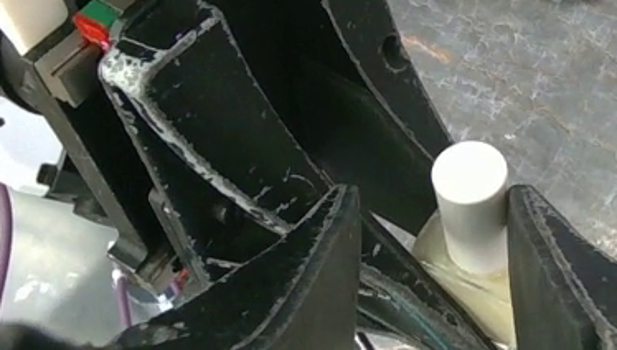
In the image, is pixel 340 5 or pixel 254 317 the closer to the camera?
pixel 254 317

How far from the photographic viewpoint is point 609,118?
426mm

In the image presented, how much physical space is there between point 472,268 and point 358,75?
52mm

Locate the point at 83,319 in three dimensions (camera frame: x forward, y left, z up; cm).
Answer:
(64.7, 18.1, -11.8)

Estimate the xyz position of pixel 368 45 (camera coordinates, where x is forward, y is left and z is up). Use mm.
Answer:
(165, -14, 30)

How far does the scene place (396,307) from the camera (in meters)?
0.18

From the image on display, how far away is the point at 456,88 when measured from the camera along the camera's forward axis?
1.632 feet

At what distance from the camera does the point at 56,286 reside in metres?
0.68

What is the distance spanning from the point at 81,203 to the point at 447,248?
0.36 metres

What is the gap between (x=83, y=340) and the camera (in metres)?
0.64

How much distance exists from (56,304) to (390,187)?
54.0cm

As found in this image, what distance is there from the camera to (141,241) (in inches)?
7.56

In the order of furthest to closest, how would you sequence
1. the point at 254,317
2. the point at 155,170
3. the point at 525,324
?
the point at 155,170, the point at 525,324, the point at 254,317

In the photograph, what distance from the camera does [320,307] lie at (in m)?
0.10

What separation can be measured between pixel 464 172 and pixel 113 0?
0.242 feet

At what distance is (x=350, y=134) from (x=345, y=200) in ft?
0.19

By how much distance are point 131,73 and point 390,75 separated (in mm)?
66

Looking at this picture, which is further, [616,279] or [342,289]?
[342,289]

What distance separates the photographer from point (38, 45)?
0.14 metres

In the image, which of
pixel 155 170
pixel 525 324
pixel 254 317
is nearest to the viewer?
pixel 254 317

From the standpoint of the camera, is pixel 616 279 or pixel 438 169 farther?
pixel 438 169

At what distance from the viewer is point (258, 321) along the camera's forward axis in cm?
8.3

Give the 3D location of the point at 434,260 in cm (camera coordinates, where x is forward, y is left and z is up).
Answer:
(17.1, -3.1, -2.0)
